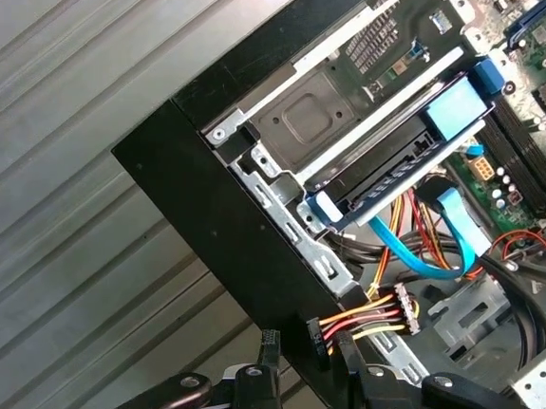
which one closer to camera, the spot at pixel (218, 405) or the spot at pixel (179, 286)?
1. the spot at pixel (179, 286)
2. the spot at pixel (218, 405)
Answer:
2
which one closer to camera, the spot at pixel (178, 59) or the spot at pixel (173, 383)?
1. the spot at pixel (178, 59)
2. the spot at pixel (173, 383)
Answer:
2
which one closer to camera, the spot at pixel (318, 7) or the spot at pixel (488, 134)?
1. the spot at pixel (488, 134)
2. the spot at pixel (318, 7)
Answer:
2
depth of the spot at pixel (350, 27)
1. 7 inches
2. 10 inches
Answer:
1
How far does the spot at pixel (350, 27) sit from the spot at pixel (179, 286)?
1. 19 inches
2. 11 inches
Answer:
2
